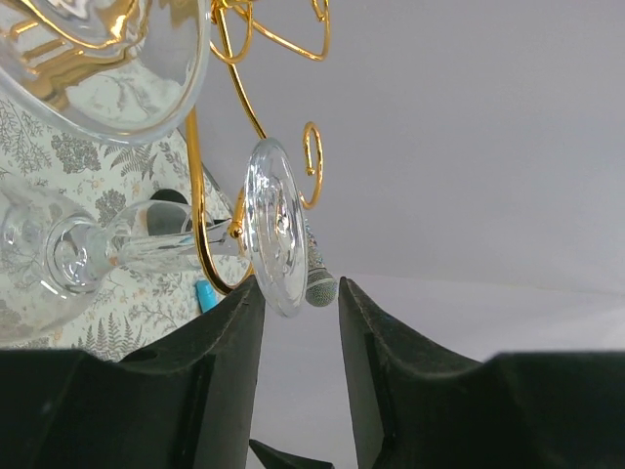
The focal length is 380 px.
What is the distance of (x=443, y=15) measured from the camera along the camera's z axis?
1.511ft

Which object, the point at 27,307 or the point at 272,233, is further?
the point at 27,307

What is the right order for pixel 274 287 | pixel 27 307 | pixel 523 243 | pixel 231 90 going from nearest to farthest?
1. pixel 274 287
2. pixel 27 307
3. pixel 231 90
4. pixel 523 243

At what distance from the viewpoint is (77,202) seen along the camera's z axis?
0.47 metres

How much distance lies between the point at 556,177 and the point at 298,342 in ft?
2.25

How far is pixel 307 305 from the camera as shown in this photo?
42.29 inches

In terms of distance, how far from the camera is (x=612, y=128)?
1.786 ft

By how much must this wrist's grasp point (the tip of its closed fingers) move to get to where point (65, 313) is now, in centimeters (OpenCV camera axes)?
(-29.1, 7.4, 31.4)

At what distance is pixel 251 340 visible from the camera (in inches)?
4.62

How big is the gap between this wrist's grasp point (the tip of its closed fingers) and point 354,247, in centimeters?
84.2

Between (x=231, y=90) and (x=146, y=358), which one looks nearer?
(x=146, y=358)

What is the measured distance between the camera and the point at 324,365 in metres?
0.96

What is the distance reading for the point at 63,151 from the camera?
452 millimetres

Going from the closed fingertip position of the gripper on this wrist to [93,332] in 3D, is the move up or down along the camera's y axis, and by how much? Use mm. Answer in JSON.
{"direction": "down", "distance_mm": 108}

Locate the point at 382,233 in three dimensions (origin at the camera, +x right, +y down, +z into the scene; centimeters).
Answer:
(18.1, -1.2, 89.9)

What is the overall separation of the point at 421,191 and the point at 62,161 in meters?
0.60

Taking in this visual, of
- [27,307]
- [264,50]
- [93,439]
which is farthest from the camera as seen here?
[264,50]

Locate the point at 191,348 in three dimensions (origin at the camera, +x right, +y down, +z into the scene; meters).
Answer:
(-0.023, 0.023, 0.079)

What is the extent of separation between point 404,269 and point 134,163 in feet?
2.35

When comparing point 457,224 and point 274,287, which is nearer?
point 274,287

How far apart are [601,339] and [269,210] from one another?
1036 millimetres

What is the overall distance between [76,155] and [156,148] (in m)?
0.16

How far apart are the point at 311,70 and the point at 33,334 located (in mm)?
491

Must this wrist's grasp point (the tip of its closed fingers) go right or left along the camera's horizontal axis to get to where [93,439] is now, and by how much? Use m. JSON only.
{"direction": "left", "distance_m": 0.020}

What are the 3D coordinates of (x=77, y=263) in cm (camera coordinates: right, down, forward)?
(-27.7, 3.1, 46.3)

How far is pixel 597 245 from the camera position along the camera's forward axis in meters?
0.78

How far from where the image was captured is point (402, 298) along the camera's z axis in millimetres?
1025
